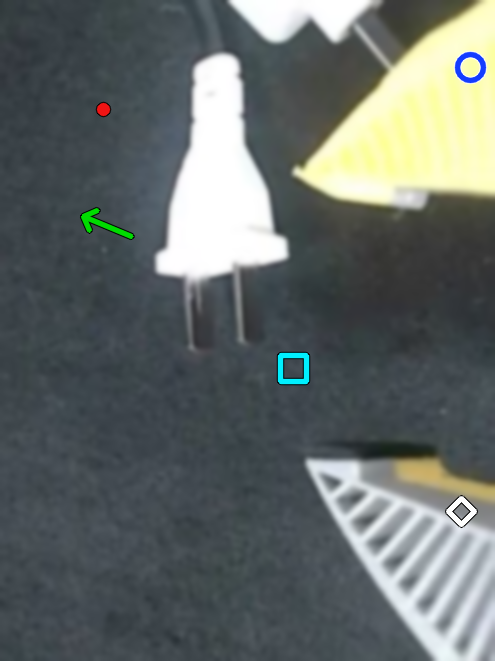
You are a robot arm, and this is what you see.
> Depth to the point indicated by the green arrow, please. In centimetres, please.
16.5 cm
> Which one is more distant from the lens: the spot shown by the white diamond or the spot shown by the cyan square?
The spot shown by the cyan square
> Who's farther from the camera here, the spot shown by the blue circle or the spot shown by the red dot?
The spot shown by the red dot
